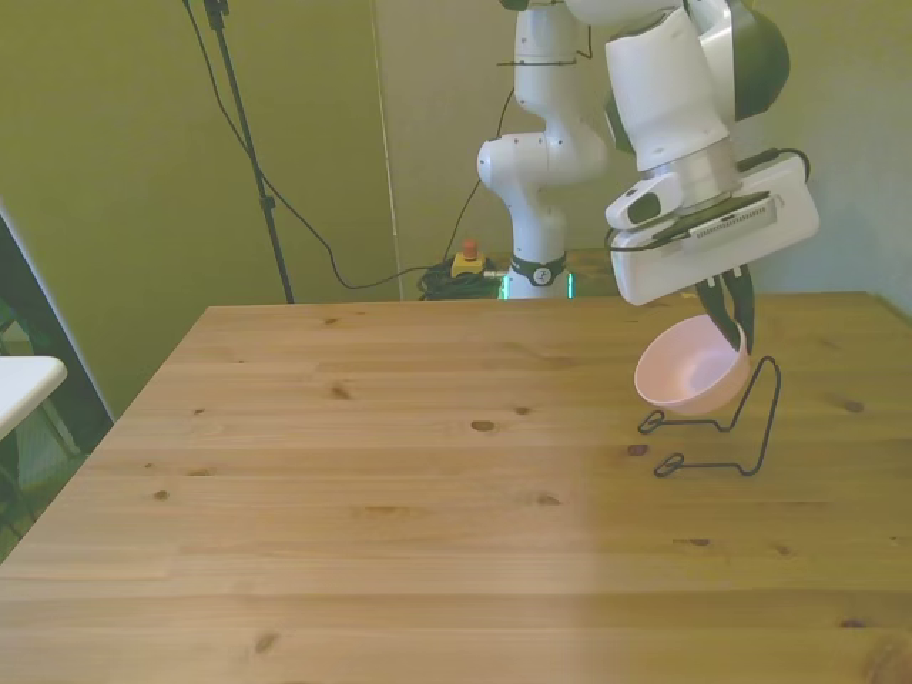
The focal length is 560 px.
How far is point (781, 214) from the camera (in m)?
0.545
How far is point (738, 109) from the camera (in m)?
0.576
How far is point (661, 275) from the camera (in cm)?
56.8
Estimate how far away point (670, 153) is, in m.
0.519
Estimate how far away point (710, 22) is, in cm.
60.5
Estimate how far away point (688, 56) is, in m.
0.494
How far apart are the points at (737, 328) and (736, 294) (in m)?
0.036
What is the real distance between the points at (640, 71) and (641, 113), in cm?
3.5
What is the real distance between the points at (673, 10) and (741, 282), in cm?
26.3
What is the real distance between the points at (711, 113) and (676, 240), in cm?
11.8
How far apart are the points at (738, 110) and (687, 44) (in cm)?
12.3
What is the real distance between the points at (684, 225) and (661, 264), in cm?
4.2
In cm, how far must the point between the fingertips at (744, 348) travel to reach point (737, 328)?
3.1
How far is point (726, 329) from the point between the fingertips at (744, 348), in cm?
3.3
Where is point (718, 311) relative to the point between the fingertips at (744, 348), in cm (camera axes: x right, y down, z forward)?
-3.7, -3.8, -2.0
